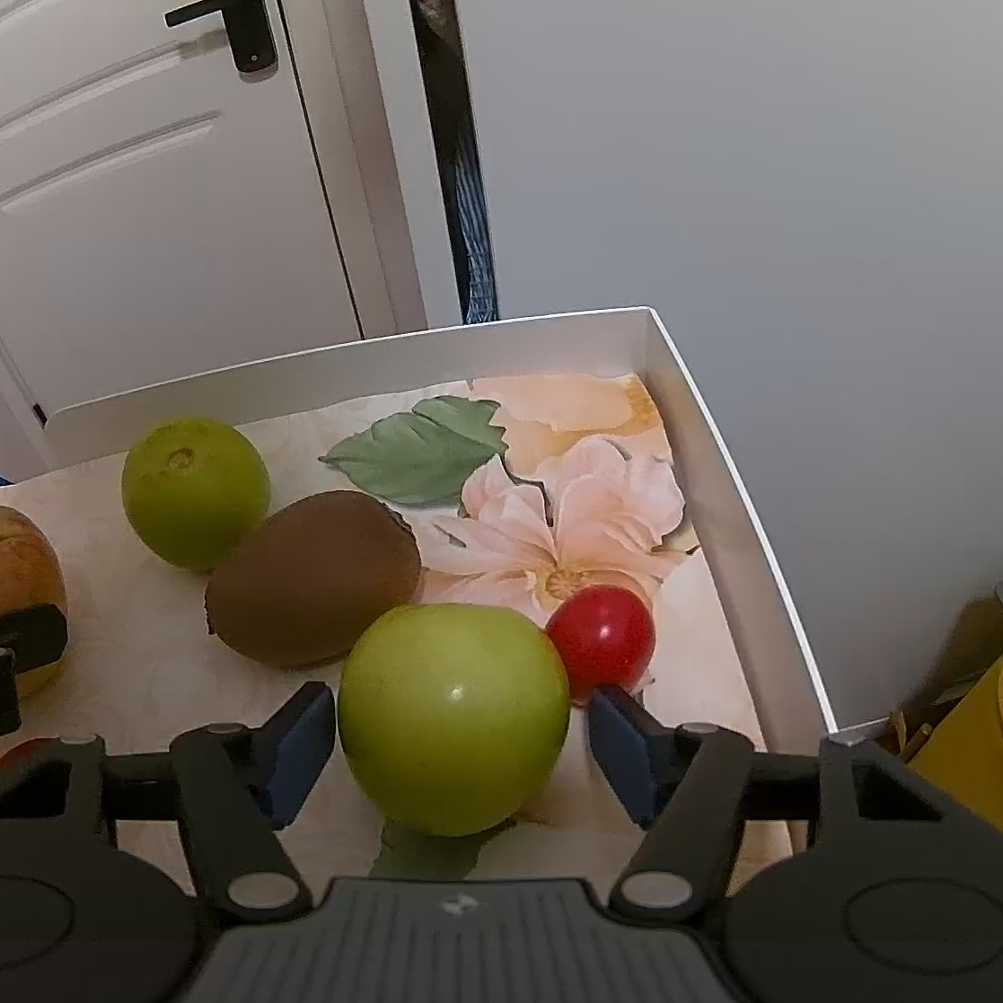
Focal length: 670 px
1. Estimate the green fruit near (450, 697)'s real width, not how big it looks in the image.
approximately 45 mm
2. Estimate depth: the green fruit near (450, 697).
approximately 117 mm
